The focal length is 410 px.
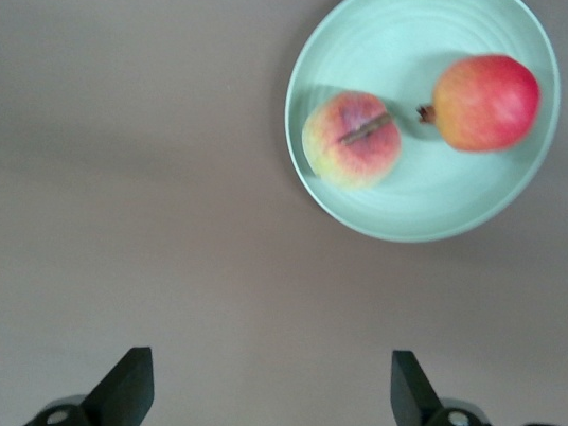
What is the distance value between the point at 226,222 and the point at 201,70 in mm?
148

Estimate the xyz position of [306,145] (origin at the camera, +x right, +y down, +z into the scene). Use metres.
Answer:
(0.018, -0.054, 0.326)

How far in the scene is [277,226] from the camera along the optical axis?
1.376 ft

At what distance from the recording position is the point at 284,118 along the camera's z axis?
0.375 metres

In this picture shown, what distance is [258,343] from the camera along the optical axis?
19.07 inches

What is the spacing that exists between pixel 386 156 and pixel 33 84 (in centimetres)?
32.8

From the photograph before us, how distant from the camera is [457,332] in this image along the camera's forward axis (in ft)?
1.479

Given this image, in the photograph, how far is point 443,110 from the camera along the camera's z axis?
0.303 m

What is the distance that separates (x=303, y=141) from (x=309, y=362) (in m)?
0.285

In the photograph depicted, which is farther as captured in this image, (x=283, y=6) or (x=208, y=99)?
(x=208, y=99)

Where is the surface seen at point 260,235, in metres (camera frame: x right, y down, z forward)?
(-0.024, 0.023, 0.426)

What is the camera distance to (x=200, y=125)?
38.5 centimetres

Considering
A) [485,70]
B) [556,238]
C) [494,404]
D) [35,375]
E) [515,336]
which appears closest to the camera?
[485,70]

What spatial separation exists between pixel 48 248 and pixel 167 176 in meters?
0.170

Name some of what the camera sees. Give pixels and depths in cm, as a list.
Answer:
- mint green plate [407, 30]: 33.0 cm
- round red fruit [489, 102]: 28.1 cm

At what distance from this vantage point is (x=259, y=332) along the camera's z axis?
0.477m

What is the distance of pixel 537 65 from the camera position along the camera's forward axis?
31.9cm

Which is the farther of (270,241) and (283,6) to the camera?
(270,241)
